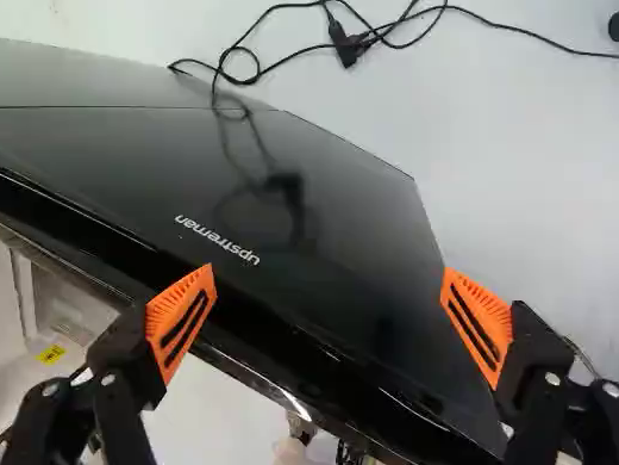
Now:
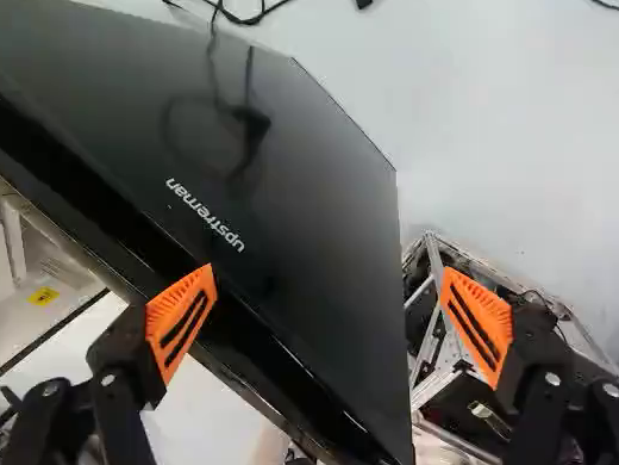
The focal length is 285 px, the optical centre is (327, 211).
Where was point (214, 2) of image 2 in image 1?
[215, 67]
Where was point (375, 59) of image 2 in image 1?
[363, 109]
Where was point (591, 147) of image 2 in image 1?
[575, 181]
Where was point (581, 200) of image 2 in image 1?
[573, 232]
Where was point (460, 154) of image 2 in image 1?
[449, 192]
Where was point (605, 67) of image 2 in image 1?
[579, 107]
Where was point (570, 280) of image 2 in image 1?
[573, 312]
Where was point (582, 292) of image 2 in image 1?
[587, 324]
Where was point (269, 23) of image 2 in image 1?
[265, 82]
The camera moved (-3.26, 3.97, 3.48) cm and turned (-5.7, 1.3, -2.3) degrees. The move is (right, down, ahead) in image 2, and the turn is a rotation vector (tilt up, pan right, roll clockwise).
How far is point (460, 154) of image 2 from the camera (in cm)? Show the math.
Match in image 1: (449, 192)
Lens distortion: small
Corrected for the turn = (449, 192) rotated by (5.7, -1.3, 2.3) degrees = (444, 168)
Shift in x = 444 - 460 = -16 px
Pixels from centre = 444 - 327 = 117 px
Depth = (focal length × move right - pixels from centre × move ahead) / shift = (285 × (-3.26) - 117 × 3.48) / (-16) = (-929.1 - 407.16) / (-16) = -1336.26 / (-16) = 83.5 cm
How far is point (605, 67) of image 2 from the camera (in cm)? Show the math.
Match in image 1: (579, 107)
Lens distortion: too large to triangulate
Estimated depth ≈ 70.6 cm
